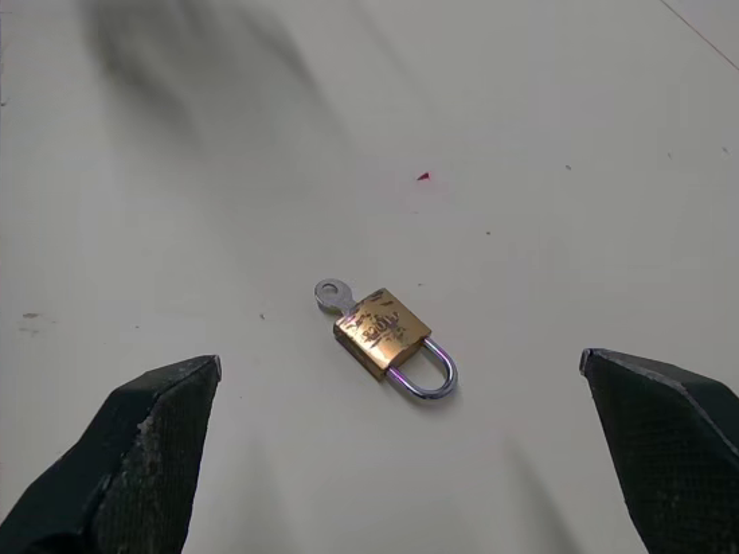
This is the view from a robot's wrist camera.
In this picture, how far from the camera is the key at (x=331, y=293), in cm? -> 18.5
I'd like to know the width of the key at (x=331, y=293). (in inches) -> 0.5
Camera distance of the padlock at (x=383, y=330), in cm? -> 17.4
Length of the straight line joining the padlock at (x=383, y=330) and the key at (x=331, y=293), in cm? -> 2.4
